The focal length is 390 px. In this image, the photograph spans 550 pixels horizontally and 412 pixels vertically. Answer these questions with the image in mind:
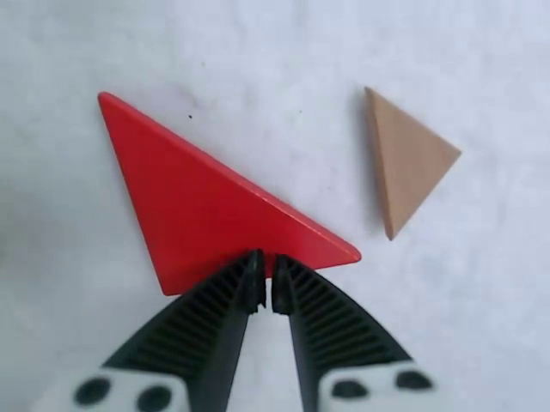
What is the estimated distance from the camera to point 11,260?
136mm

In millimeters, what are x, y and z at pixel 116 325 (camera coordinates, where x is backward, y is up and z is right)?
(-143, -44, -62)

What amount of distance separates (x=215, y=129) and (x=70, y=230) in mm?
62

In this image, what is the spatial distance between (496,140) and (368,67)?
4.5 cm

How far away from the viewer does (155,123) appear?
0.114 metres

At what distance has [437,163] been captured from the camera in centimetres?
11.3

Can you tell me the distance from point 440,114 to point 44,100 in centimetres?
12.0

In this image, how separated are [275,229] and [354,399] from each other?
58 millimetres

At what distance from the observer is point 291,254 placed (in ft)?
0.402

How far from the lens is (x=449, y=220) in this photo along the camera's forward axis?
12.6cm

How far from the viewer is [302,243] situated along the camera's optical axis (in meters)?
0.121

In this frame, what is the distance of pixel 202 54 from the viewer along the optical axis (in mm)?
113

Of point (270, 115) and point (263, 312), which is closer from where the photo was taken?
point (270, 115)

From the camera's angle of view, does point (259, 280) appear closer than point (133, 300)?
Yes

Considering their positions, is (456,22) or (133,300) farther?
(133,300)

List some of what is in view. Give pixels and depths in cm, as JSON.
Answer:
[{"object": "red triangle", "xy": [215, 206], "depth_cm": 11.9}]

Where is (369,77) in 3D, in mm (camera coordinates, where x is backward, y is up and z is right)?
(-114, 38, 25)

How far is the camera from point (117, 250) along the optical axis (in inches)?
5.27
